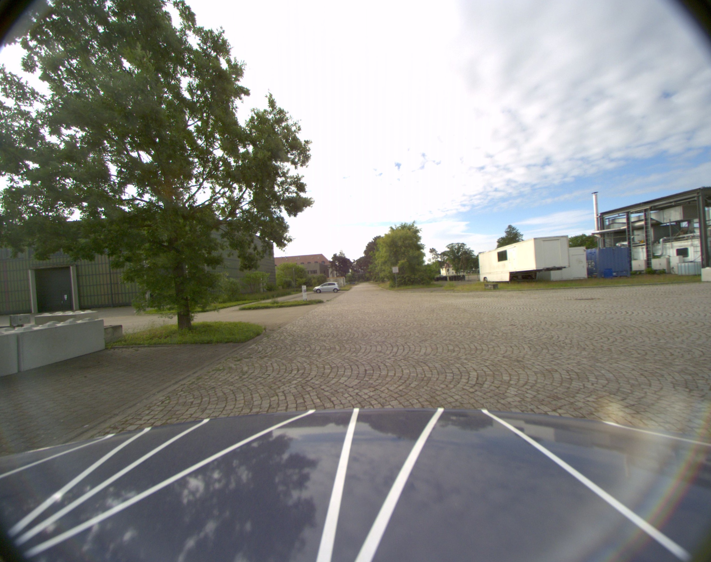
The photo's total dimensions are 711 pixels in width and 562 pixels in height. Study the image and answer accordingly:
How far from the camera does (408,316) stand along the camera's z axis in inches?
405

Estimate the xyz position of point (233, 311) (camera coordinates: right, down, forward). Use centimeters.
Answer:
(-813, 186, 1646)

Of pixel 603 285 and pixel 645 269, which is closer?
pixel 603 285

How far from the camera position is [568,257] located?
61.7 ft

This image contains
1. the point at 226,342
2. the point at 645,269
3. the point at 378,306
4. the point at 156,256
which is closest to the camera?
the point at 226,342

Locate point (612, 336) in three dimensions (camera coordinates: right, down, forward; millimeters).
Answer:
(5884, 1213, 5738)

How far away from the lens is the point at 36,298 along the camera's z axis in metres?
28.3

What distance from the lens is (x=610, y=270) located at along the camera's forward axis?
2096cm

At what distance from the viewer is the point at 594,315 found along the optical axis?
776cm

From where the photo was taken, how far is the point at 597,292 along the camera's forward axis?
14.6m

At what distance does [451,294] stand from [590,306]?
10.8 metres

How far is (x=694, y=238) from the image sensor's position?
20.3m

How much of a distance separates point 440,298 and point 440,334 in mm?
11713

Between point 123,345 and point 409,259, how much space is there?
29623 millimetres

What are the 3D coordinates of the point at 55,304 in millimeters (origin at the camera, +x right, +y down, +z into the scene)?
(-34806, 2374, 28873)

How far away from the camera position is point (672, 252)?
21.8 m

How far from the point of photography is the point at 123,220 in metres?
6.18

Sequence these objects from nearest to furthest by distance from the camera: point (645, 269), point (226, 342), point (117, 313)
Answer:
point (226, 342) < point (117, 313) < point (645, 269)

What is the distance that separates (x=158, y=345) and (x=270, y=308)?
9.14 metres

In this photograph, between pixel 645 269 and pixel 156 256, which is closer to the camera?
pixel 156 256

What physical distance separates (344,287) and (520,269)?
34.2 meters

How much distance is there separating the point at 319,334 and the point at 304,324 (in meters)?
2.24

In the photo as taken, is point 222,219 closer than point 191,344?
No
